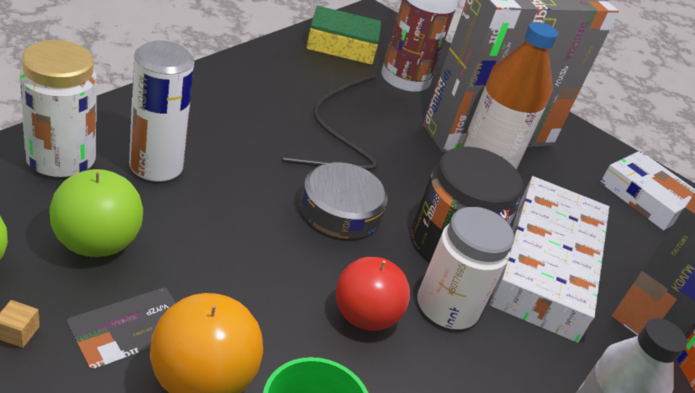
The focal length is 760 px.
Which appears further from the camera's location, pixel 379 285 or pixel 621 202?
pixel 621 202

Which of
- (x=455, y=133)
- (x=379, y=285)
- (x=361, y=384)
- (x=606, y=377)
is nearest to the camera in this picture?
(x=361, y=384)

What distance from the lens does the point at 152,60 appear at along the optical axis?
0.672 m

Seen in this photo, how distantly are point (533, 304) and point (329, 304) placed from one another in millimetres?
191

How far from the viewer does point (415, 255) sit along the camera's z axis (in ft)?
2.478

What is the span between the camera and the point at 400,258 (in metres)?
0.748

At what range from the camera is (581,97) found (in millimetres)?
2557

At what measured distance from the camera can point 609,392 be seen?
558mm

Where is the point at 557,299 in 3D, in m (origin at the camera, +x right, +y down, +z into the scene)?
(0.193, 0.094, 0.696)

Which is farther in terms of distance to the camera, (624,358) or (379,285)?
(379,285)

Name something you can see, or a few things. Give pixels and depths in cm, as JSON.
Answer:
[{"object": "jar", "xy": [465, 267], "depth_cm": 63.7}, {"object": "can", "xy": [160, 110], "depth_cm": 69.4}, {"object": "box", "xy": [648, 188], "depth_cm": 88.6}, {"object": "sponge", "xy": [344, 34], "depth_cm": 99.6}]

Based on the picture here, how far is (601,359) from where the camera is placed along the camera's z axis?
0.574 meters

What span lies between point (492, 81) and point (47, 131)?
43.8cm

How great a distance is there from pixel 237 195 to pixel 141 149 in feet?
0.342

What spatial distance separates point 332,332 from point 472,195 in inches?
6.96

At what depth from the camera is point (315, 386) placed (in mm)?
550

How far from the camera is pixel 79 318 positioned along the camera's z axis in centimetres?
61.1

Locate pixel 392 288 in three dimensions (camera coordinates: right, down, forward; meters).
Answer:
(0.038, 0.077, 0.637)
